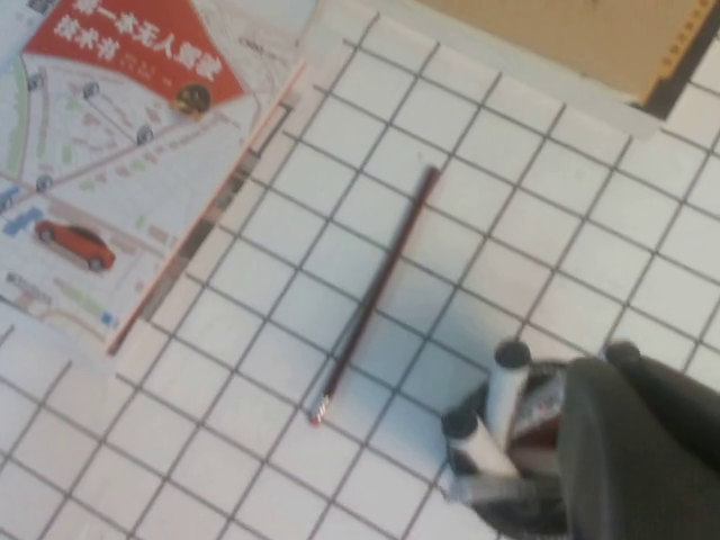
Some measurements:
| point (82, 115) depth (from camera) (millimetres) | 458 |
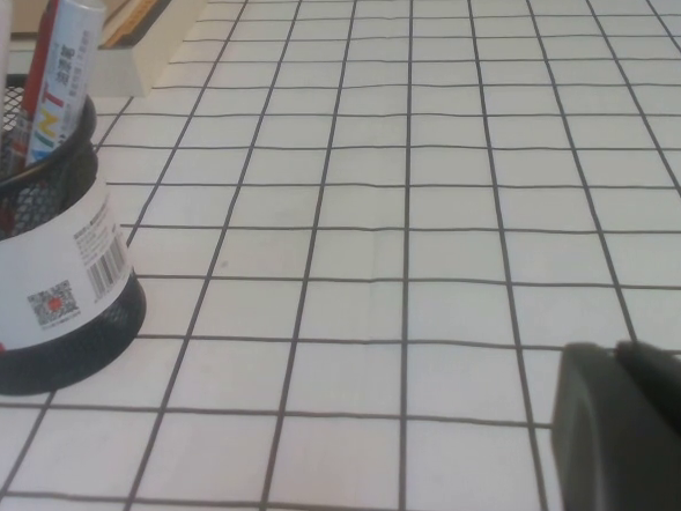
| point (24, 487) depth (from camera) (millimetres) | 256 |
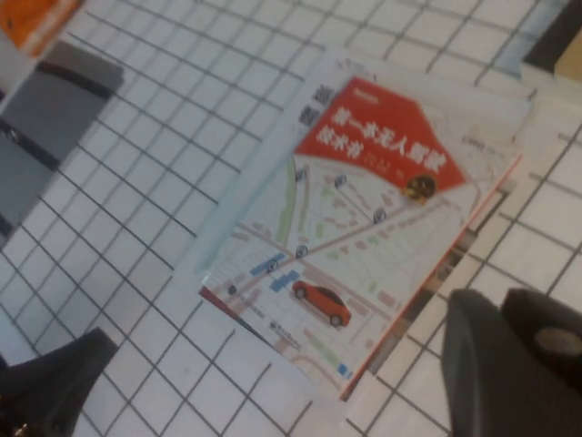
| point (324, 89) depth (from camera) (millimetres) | 544 |
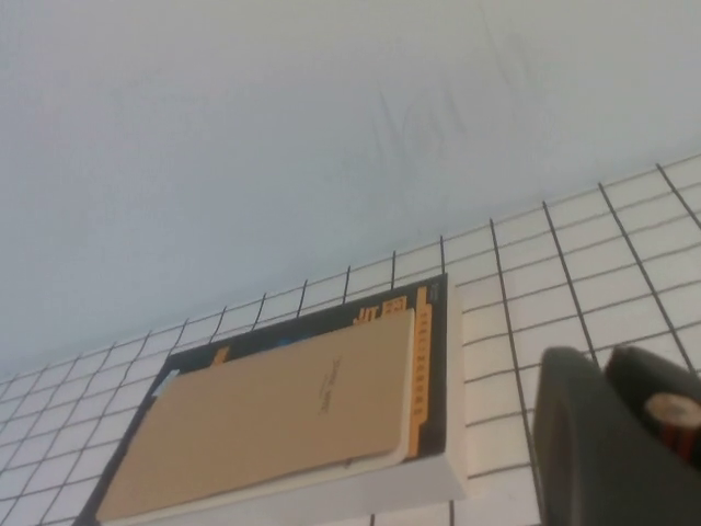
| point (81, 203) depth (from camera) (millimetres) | 654 |
